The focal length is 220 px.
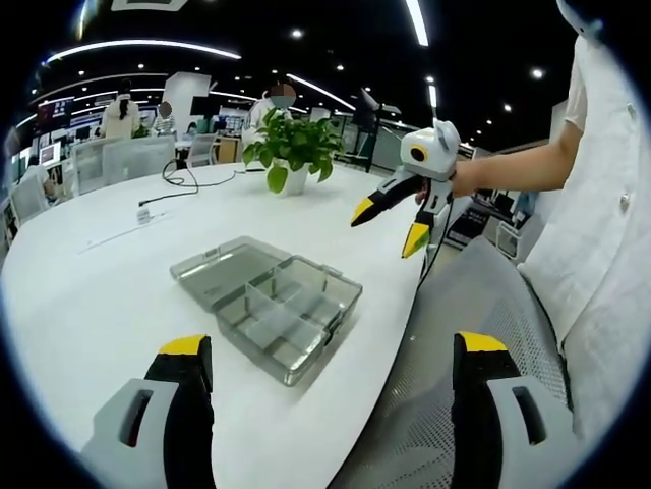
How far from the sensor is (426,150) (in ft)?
0.807

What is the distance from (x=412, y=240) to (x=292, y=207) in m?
0.467

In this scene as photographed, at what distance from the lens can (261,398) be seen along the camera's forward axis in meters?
0.163

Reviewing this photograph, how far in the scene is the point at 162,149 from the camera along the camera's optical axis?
2.645 ft

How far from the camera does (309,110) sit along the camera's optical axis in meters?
5.202

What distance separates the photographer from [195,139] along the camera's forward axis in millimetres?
2234

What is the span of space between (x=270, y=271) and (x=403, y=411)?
0.244m

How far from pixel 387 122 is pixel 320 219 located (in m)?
5.657

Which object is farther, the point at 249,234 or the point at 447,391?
the point at 249,234

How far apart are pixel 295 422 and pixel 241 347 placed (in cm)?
9.9

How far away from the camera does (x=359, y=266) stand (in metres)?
0.427

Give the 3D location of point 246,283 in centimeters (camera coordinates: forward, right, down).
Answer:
(23.8, -9.9, 4.7)

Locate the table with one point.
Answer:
[92, 289]

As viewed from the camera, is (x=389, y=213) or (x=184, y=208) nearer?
(x=184, y=208)

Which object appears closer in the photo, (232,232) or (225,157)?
(232,232)

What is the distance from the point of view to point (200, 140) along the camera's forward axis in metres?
2.328

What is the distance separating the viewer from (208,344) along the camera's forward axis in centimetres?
9.2

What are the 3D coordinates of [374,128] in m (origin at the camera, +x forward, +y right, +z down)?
(1.927, 0.453, -1.167)
